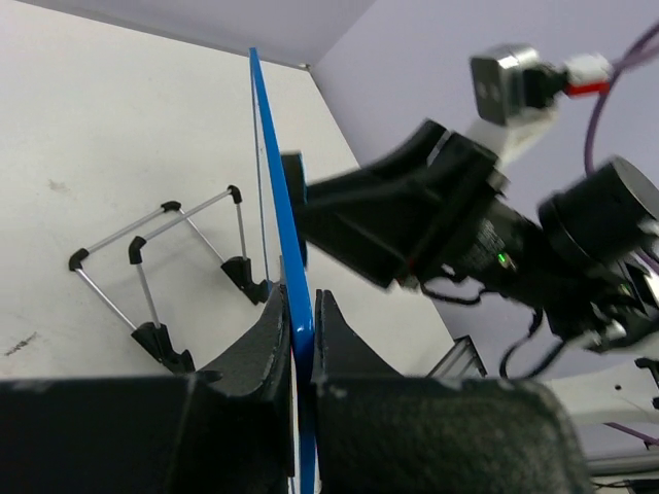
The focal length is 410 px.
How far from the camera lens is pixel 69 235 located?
1.360 feet

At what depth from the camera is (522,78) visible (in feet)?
0.73

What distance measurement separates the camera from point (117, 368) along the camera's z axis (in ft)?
1.29

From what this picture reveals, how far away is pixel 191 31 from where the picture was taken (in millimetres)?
714

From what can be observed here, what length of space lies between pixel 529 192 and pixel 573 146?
10.5 centimetres

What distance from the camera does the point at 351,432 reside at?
0.03 m

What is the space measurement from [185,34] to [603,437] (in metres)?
1.07

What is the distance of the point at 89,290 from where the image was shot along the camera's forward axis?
0.41 metres

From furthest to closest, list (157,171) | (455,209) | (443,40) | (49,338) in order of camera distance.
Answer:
1. (443,40)
2. (157,171)
3. (49,338)
4. (455,209)

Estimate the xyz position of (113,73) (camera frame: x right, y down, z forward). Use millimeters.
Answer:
(-291, -242, 545)

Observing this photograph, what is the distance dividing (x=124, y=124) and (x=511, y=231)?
1.598 ft

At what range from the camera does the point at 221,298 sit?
50.9 centimetres

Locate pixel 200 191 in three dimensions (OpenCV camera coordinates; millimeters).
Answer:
(-176, -83, 560)

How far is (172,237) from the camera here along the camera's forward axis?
49.8 cm

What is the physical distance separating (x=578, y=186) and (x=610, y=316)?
0.10 metres

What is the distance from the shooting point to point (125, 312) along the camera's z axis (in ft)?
1.38

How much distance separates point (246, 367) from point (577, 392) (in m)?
0.54

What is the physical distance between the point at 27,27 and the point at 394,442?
65.1 cm

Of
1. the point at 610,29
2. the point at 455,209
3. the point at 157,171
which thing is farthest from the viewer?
the point at 610,29

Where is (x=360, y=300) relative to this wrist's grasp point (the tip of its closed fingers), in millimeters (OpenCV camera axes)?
(63, 67, 554)

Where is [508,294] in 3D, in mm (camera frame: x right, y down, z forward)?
(126, 30, 282)

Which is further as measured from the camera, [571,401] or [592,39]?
[592,39]

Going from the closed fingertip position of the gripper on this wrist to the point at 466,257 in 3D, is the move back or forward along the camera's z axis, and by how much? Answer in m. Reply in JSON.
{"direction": "forward", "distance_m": 0.108}

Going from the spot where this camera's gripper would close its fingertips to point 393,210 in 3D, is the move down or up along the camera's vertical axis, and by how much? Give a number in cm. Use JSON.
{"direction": "up", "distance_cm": 4.1}

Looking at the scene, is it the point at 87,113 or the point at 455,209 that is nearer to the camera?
the point at 455,209

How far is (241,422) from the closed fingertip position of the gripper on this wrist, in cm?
10.2
